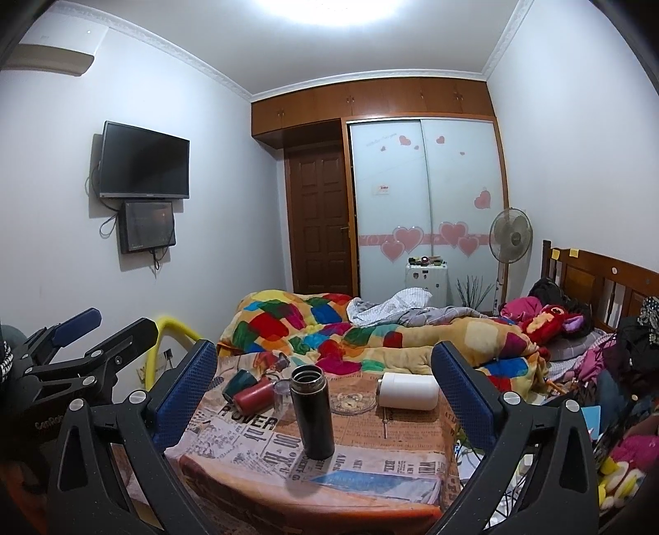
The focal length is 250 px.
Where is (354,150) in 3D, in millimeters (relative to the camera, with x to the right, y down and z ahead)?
(315, -1177, 2258)

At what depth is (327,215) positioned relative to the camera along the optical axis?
3.066 m

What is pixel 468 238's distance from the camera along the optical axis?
208.0cm

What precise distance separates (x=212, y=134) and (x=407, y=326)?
2.106 meters

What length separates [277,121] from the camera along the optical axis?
2.349m

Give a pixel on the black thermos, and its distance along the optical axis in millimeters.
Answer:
(311, 410), 372 millimeters

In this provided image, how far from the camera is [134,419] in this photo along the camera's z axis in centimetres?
6.5

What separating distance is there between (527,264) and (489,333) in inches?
56.29

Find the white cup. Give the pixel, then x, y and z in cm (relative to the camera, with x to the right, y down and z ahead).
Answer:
(407, 390), at (18.7, 25.7, 49.1)

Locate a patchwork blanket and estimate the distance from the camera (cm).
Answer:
[330,329], 116.7 cm

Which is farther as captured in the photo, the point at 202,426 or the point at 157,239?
the point at 157,239

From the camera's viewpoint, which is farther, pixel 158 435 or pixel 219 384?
pixel 219 384

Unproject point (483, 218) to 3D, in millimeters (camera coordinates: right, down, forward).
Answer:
(1518, -503, 1999)

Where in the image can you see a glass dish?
[353, 402]

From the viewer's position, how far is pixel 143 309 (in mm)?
1269

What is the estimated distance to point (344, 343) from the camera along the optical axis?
1.053 metres

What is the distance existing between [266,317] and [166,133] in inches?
57.37

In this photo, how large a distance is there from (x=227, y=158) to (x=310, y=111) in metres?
0.968

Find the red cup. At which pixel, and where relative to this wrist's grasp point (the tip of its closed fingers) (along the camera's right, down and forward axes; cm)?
(253, 396), offset (-16.6, 26.4, 42.2)

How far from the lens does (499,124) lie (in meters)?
1.693

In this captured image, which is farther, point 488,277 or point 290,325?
point 488,277

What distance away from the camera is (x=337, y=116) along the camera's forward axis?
2.175 metres
